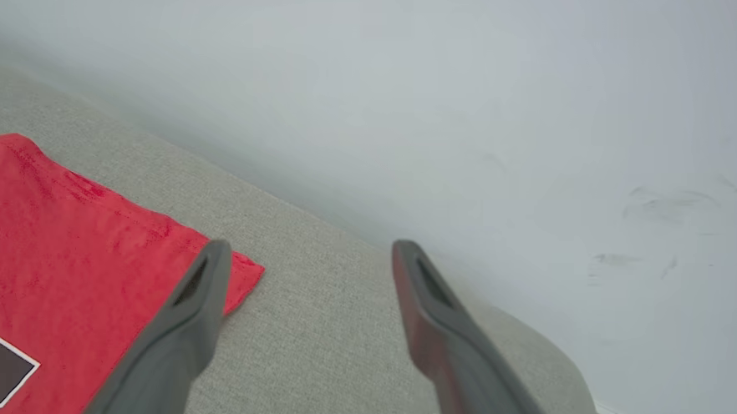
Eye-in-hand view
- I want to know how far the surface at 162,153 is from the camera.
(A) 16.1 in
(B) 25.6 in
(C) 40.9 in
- A
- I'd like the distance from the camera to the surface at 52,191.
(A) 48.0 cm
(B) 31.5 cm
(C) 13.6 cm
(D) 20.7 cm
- B
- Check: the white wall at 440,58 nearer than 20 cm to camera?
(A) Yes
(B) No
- B
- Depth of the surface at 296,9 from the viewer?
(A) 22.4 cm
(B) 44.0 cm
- B
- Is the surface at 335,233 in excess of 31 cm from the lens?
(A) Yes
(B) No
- A
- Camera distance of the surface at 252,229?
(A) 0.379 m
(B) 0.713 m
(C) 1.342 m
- A
